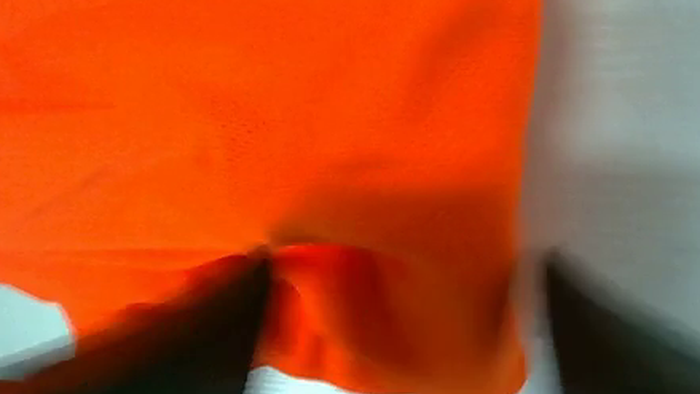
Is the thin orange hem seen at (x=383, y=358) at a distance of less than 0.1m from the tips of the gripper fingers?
yes
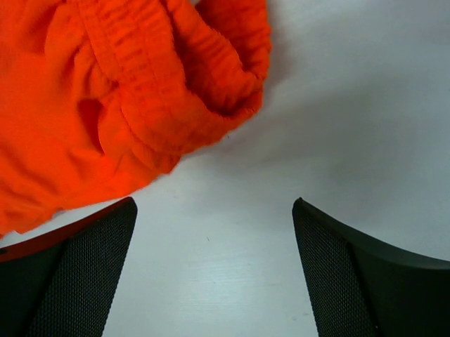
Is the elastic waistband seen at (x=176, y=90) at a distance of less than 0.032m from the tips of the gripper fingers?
no
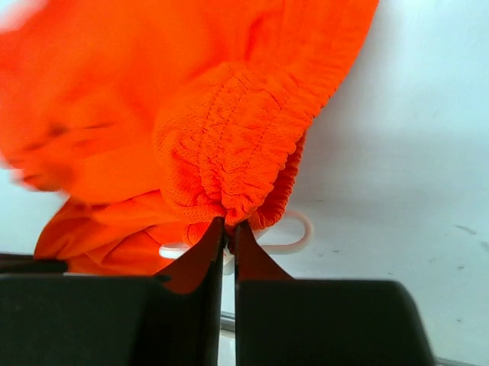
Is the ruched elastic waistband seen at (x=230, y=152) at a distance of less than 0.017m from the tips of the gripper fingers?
no
